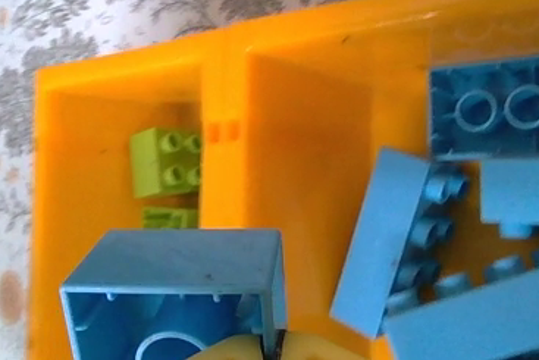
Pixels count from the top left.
Question: A hand sweeping in sideways from the right side of the frame would come level with which one first, the blue lego located at [410, 190] or the lime green brick located at [165, 153]?
Answer: The blue lego.

Question: Rotating the image by a full turn, which half holds the lime green brick located at [165, 153], left or right?
Answer: Left.

